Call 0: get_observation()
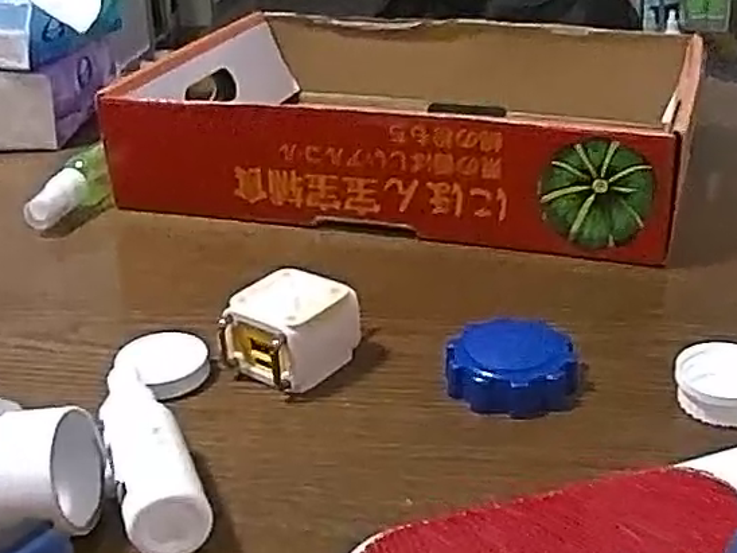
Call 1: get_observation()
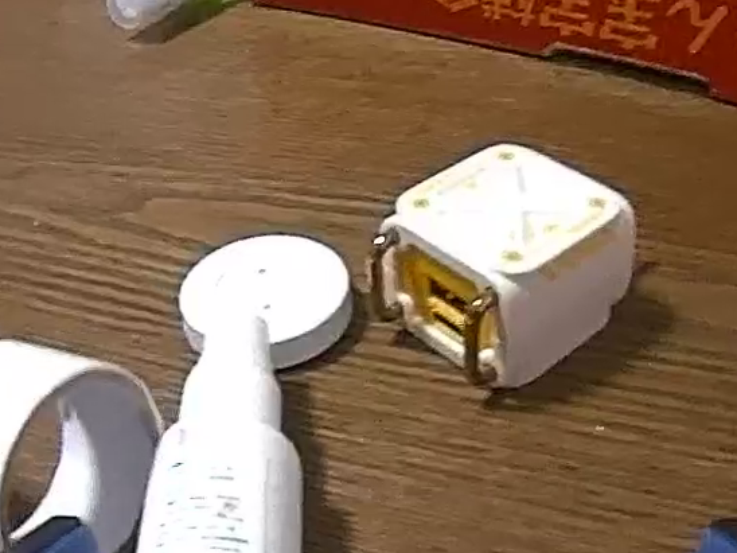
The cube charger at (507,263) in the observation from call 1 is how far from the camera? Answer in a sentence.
The distance from the camera to the cube charger at (507,263) in the observation from call 1 is 201mm.

